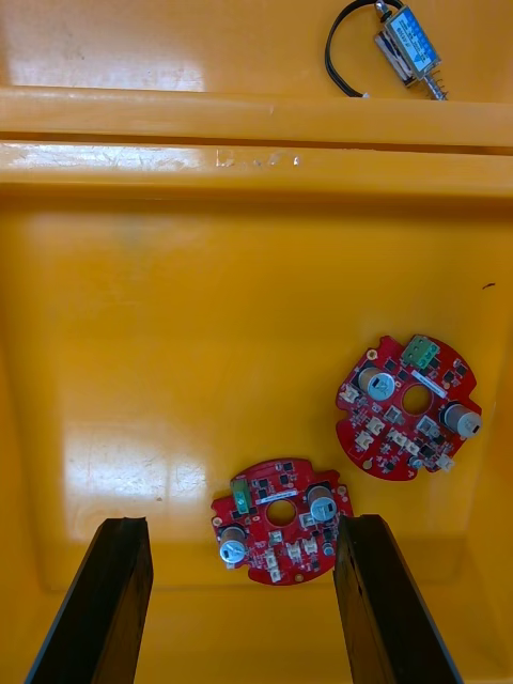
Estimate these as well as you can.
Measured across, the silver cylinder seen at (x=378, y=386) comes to 0.02 metres.
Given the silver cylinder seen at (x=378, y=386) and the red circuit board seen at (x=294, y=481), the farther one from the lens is the red circuit board.
